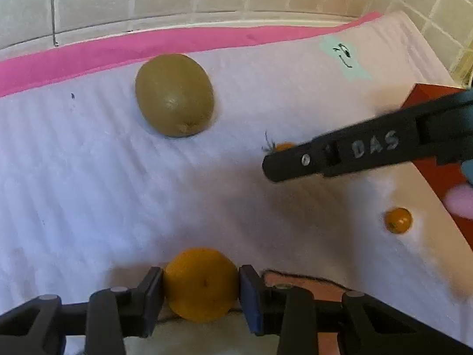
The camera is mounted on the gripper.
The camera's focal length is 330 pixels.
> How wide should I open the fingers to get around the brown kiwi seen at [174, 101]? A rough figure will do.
6 centimetres
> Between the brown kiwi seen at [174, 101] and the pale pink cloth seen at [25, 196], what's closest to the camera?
The pale pink cloth.
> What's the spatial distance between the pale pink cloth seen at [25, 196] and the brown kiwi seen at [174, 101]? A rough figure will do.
They're about 12 centimetres apart.
